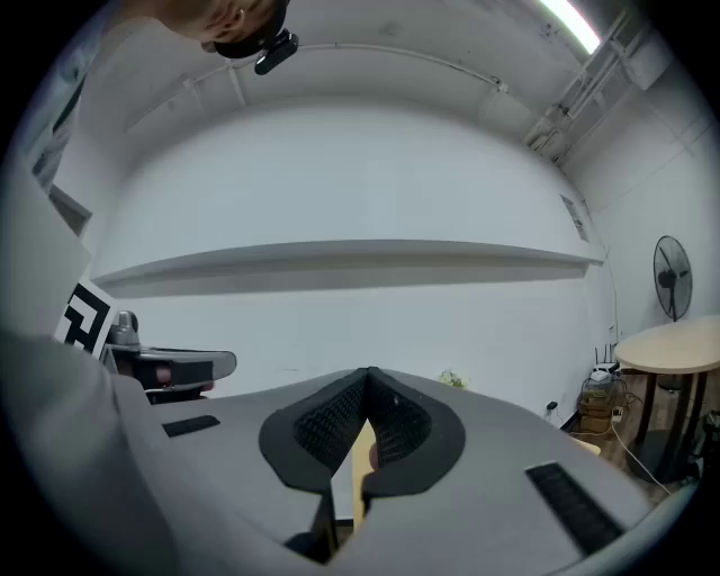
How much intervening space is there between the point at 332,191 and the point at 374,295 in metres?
0.468

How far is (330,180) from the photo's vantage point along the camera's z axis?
0.648 metres

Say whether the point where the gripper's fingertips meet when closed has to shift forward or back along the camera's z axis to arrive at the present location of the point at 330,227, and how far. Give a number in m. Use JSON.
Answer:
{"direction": "forward", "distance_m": 0.494}

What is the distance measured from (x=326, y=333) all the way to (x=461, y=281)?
2.279 feet

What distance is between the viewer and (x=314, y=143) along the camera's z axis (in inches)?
27.19

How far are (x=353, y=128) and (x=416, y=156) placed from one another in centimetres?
39.3

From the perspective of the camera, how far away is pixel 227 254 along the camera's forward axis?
0.601 metres

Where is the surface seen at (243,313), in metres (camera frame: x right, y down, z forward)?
(-0.521, 0.123, 0.659)

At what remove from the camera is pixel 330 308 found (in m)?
0.702

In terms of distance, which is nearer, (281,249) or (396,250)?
(281,249)

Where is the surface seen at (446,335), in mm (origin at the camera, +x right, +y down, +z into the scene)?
(388, 231, 718)

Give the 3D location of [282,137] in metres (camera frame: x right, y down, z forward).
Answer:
(-0.413, -0.776, 0.677)

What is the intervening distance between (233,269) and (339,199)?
1.928 feet

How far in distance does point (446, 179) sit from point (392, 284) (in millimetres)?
612

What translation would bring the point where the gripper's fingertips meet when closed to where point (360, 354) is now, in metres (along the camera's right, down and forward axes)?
(0.003, 0.232, 0.561)

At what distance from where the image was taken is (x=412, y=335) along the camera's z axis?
0.706 m

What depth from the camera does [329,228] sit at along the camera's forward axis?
59.9 cm

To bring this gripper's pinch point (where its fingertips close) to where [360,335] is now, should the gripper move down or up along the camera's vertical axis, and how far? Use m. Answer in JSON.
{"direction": "down", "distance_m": 0.155}

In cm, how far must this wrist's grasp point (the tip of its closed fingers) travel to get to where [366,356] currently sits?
61.1

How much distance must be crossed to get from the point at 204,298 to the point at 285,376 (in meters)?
0.546

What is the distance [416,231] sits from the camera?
0.635 metres

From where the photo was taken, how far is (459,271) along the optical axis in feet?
2.625

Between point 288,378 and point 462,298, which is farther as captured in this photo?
point 462,298

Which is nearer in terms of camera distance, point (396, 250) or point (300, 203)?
point (300, 203)

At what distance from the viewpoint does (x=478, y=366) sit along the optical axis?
0.693 m
